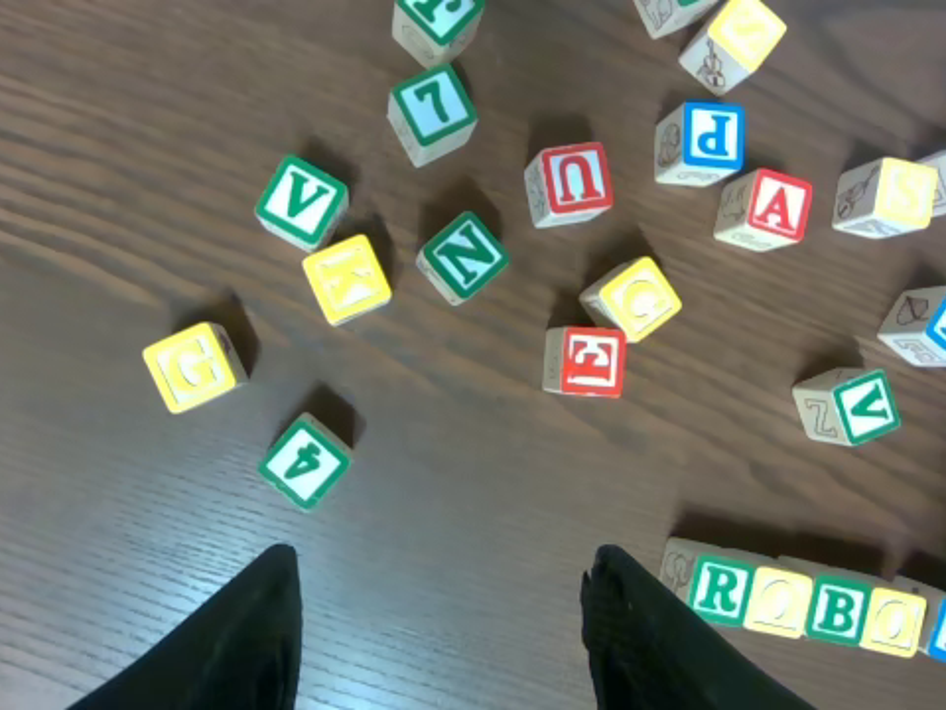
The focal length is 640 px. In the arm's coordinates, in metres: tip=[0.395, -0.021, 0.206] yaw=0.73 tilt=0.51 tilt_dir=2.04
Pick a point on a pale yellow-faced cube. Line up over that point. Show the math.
Pale yellow-faced cube: pixel (781, 592)
Spot straight below the gripper: (373, 440)
Offset right in the picture ≈ 0.189 m
Offset up in the picture ≈ -0.069 m
Picture right, in the arm's axes = (cos(yaw), sin(yaw)) = (cos(0.73), sin(0.73)) = (0.745, 0.667)
Picture up, in the arm's axes = (-sin(yaw), cos(yaw)) = (-0.667, 0.745)
Move = offset right × picture right + offset up × picture up = 0.189 × (0.745, 0.667) + (-0.069) × (-0.667, 0.745) = (0.187, 0.075) m
Goal = tip + move = (0.395, -0.021) + (0.187, 0.075) = (0.582, 0.054) m
Distance to move = √(0.187² + 0.075²) = 0.201 m
Lined up already (within 0.02 m)? 0.201 ≥ 0.02, so no
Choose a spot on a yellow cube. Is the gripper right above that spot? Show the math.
Yellow cube: pixel (343, 269)
Spot straight below the gripper: (373, 440)
Offset right in the picture ≈ -0.015 m
Offset up in the picture ≈ 0.076 m
Picture right, in the arm's axes = (cos(yaw), sin(yaw)) = (cos(0.73), sin(0.73)) = (0.745, 0.667)
Picture up, in the arm's axes = (-sin(yaw), cos(yaw)) = (-0.667, 0.745)
Move = offset right × picture right + offset up × picture up = -0.015 × (0.745, 0.667) + 0.076 × (-0.667, 0.745) = (-0.062, 0.047) m
Goal = tip + move = (0.395, -0.021) + (-0.062, 0.047) = (0.333, 0.026) m
Distance to move = √((-0.062)² + 0.047²) = 0.078 m
Lined up (within 0.02 m)? 0.078 ≥ 0.02, so no
